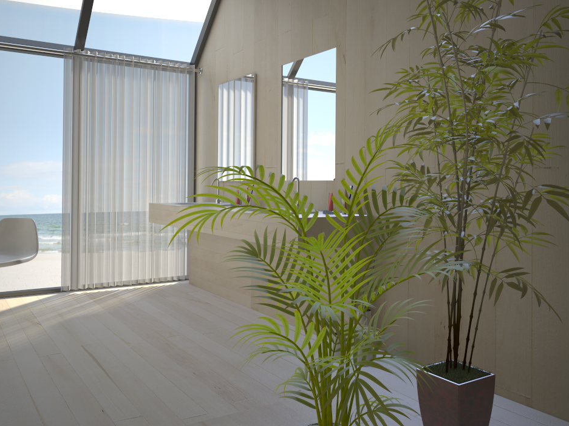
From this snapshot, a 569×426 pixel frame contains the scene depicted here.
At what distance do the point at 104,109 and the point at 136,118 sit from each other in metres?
0.30

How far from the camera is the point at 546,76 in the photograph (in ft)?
7.33

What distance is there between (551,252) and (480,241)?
20.4 inches

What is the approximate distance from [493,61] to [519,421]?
146 cm

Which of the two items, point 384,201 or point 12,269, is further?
point 12,269

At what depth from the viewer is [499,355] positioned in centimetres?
249

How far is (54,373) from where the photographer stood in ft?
8.99

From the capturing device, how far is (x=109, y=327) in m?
3.60

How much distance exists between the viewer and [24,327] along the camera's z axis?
11.7 ft

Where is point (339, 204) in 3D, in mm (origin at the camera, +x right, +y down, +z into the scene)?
(153, -25, 1490)

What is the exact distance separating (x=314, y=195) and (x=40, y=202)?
478 inches

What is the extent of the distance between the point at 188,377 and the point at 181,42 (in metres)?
13.6

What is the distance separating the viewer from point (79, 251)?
4.72 meters

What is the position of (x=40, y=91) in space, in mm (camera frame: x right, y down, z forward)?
(-6288, -3122, 13740)

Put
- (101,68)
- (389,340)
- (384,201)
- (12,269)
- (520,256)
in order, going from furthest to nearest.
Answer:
(12,269), (101,68), (389,340), (520,256), (384,201)

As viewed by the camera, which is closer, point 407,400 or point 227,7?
point 407,400

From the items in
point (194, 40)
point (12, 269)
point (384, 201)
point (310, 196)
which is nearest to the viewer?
point (384, 201)

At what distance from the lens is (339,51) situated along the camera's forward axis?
3389 mm

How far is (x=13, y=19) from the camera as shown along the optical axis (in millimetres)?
13382

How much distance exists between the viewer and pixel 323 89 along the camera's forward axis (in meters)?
3.55

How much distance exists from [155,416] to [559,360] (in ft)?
5.50

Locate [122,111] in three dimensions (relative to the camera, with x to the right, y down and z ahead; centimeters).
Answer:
(-146, -91, 480)

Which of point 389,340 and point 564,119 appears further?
point 389,340
